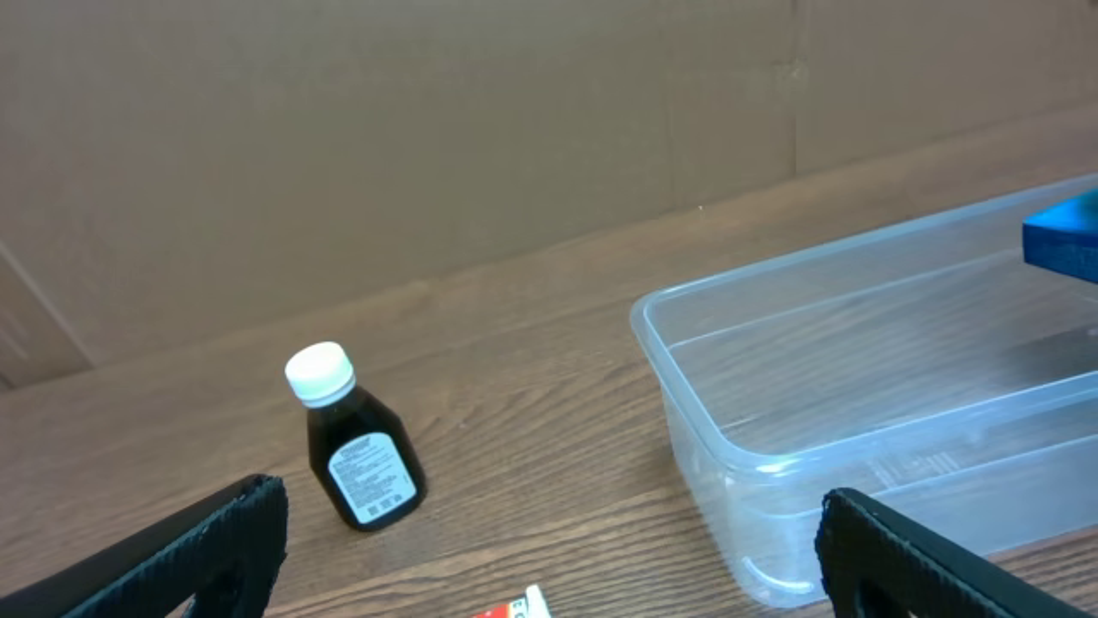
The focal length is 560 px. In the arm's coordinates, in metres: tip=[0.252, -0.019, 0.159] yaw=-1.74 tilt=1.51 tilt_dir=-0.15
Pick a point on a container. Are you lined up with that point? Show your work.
Container: pixel (875, 363)
Spot straight below the gripper: below the image
Offset right in the image ~ 0.174 m
Offset up in the image ~ 0.221 m
Image right, in the arm's axes = (cos(yaw), sin(yaw)) = (cos(-1.74), sin(-1.74)) = (-0.168, -0.986)
Image up, in the arm's axes = (-sin(yaw), cos(yaw)) = (0.986, -0.168)
Move = offset right * image right + offset up * image up = 0.174 * (-0.168, -0.986) + 0.221 * (0.986, -0.168) = (0.189, -0.209) m
Target = tip + move = (0.252, -0.019) + (0.189, -0.209) = (0.441, -0.228) m
Distance to move = sqrt(0.189**2 + (-0.209)**2) = 0.282 m
Lined up (within 0.02 m)? 0.282 >= 0.02, so no
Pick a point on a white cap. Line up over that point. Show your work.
White cap: pixel (318, 368)
Spot straight below the gripper: below the image
Offset right in the image ~ -0.131 m
Offset up in the image ~ 0.158 m
Image right, in the arm's axes = (cos(yaw), sin(yaw)) = (cos(-1.74), sin(-1.74)) = (-0.168, -0.986)
Image up, in the arm's axes = (-sin(yaw), cos(yaw)) = (0.986, -0.168)
Move = offset right * image right + offset up * image up = -0.131 * (-0.168, -0.986) + 0.158 * (0.986, -0.168) = (0.178, 0.103) m
Target = tip + move = (0.252, -0.019) + (0.178, 0.103) = (0.430, 0.084) m
Distance to move = sqrt(0.178**2 + 0.103**2) = 0.206 m
Lined up before moving (within 0.02 m)? 0.206 >= 0.02, so no
